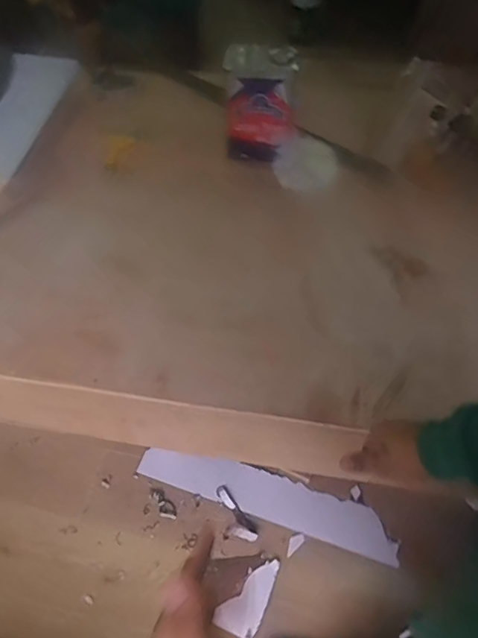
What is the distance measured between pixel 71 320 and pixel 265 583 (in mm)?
772

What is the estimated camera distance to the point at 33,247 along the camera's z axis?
3.255ft

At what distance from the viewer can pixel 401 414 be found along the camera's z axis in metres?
0.79

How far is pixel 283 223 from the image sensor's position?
1.02m

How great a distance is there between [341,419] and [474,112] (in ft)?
2.33

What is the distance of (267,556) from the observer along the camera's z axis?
116.7cm

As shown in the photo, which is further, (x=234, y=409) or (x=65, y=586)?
(x=65, y=586)

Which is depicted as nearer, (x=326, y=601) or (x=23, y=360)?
(x=23, y=360)

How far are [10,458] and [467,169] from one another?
1.33 m

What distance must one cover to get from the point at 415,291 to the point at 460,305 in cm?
8.3

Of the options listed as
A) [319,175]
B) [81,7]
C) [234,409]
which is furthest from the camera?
[81,7]

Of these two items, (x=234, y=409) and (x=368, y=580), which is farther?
(x=368, y=580)

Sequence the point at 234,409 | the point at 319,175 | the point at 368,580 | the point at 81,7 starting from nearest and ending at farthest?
the point at 234,409 < the point at 319,175 < the point at 368,580 < the point at 81,7

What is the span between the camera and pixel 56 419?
3.042ft

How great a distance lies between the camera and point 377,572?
1.15 meters

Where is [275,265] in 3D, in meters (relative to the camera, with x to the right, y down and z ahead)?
(0.073, -0.106, 0.945)

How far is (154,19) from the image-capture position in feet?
6.34

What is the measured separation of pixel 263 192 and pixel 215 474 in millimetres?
737

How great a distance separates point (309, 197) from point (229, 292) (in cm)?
29.4

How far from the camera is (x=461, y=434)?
1.626 feet

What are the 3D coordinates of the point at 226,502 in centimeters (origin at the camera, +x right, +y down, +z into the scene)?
(-3.2, 47.7, 123.4)

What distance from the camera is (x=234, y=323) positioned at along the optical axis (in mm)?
883

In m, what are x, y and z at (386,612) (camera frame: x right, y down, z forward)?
(0.339, 0.676, 1.095)
